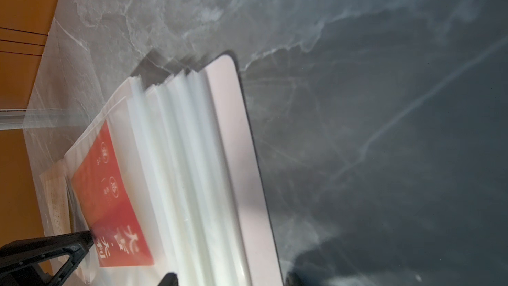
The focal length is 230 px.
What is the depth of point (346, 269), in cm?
8.1
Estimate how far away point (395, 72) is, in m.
0.064
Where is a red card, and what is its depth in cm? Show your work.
Location: (121, 246)
Endpoints: (88, 151), (126, 265)
Size in pixels = √((126 − 88)² + (265 − 151)²) = 120 px
Actual size ≈ 9.5 cm
Depth = focal length × actual size / size in pixels = 230 × 9.5 / 120 = 18.2 cm
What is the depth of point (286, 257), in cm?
9.8
